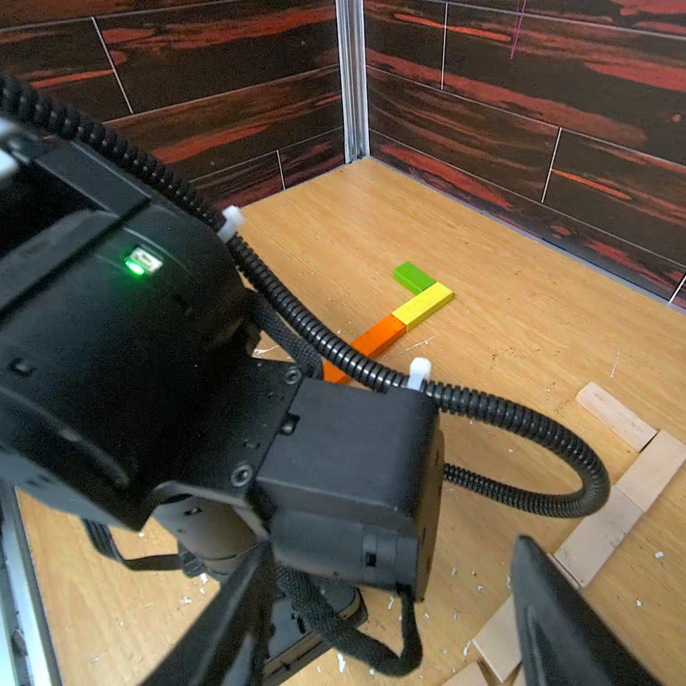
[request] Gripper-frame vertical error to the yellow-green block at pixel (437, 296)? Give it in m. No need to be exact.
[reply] Down 0.10 m
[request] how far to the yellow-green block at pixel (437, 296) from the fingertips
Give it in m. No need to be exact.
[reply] Around 0.45 m
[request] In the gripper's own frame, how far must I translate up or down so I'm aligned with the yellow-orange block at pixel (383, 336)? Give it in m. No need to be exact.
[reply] Down 0.12 m
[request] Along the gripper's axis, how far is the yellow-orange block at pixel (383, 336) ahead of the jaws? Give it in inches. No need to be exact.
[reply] Around 14 in
